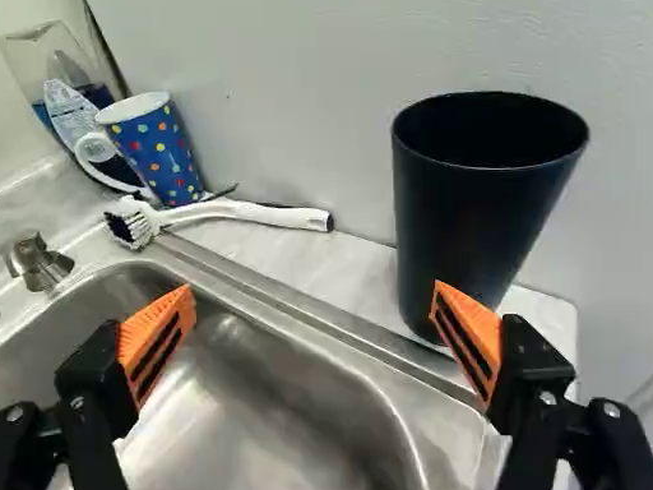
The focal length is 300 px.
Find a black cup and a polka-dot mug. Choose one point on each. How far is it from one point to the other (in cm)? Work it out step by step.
Black cup: pixel (481, 204), depth ~ 13.6 cm
Polka-dot mug: pixel (140, 126), depth ~ 34.7 cm
Offset in the image plane ~ 28.9 cm
Depth offset = 34.7 - 13.6 = 21.1 cm
Straight-line distance = sqrt(offset in the image plane**2 + depth offset**2) = sqrt(28.9**2 + 21.1**2) = 35.8 cm
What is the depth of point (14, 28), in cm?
35.9
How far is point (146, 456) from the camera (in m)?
0.39
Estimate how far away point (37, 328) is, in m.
0.33
